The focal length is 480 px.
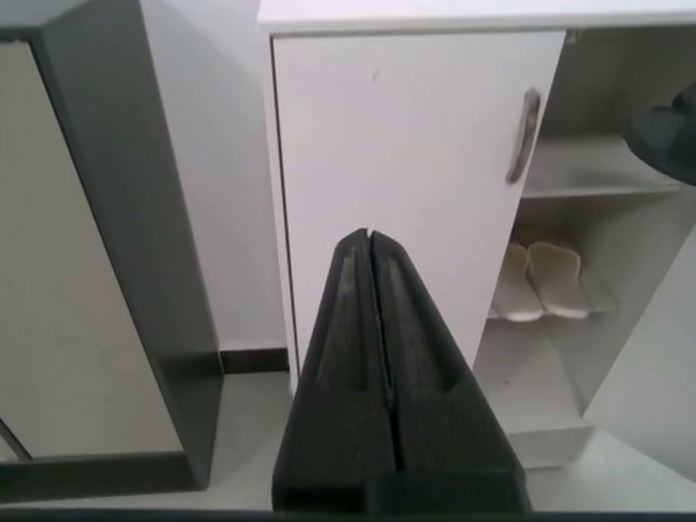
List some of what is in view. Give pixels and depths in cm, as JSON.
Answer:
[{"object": "white slippers", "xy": [543, 280], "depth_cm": 77.2}]

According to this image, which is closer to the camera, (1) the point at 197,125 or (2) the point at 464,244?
(2) the point at 464,244

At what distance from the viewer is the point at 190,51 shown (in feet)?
2.224

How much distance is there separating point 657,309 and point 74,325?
0.794 metres

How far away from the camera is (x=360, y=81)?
1.464 feet

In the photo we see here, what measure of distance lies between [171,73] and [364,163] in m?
0.385

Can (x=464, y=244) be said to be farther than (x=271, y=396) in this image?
No

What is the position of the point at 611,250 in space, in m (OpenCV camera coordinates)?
(0.426, -0.017, 0.781)

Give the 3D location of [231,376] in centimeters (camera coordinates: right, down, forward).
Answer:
(-27.3, 26.9, 108.0)

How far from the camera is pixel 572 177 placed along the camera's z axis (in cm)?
65.0

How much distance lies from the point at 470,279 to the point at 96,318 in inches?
18.92

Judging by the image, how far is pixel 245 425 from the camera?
98.0cm

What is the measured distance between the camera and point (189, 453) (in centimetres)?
78.9

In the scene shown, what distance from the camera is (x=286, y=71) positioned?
0.433 m

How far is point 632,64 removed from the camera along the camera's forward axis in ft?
2.374

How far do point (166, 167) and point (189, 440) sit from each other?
1.499 feet

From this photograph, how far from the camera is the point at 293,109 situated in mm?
456

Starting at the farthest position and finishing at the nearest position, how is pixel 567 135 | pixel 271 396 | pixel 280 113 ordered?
pixel 271 396 → pixel 567 135 → pixel 280 113
